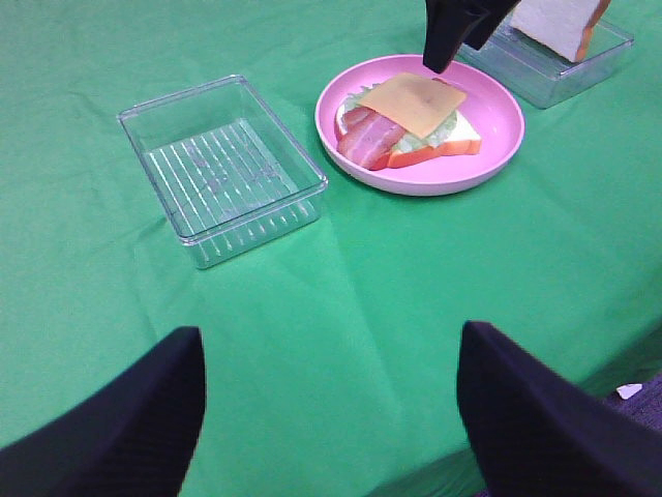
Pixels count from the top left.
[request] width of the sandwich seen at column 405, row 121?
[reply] About 128 mm
